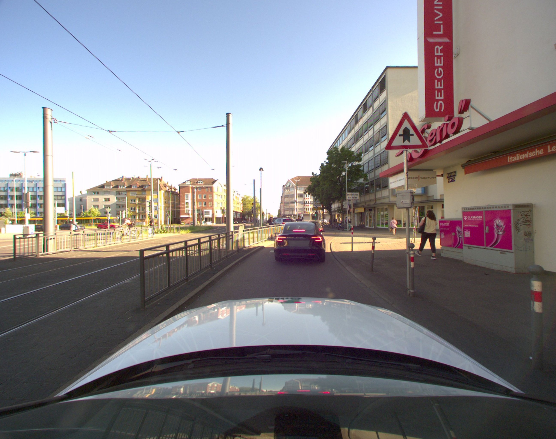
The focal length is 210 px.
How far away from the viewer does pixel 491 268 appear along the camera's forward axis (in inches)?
222

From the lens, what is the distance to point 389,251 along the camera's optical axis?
360 inches

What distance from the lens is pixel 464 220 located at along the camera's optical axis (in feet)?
21.4

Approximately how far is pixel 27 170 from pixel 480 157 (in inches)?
1407

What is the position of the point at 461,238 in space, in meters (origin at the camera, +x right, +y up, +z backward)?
(5.85, -0.64, -6.79)

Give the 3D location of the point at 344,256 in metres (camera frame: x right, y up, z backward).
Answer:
(2.44, -1.48, -8.14)

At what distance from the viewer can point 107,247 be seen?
11308mm

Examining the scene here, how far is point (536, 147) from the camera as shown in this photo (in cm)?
477

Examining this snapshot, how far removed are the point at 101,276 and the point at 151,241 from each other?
10509 mm

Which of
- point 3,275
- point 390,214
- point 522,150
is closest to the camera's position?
point 522,150

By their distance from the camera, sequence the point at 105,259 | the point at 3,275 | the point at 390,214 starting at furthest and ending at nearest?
the point at 390,214, the point at 105,259, the point at 3,275

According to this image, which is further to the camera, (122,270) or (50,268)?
(50,268)

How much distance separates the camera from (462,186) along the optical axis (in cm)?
715

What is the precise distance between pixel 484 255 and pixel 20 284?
38.6 ft

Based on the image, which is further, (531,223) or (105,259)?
(105,259)

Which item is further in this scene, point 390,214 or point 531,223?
point 390,214

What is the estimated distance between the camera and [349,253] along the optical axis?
29.5ft

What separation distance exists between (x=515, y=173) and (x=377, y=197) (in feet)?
78.9

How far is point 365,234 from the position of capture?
19.6 metres

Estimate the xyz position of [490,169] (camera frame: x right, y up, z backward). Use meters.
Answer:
(6.21, 1.45, -6.20)

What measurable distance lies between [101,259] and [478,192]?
1336 centimetres

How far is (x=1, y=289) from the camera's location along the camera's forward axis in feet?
14.6

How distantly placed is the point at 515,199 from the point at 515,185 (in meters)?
0.37
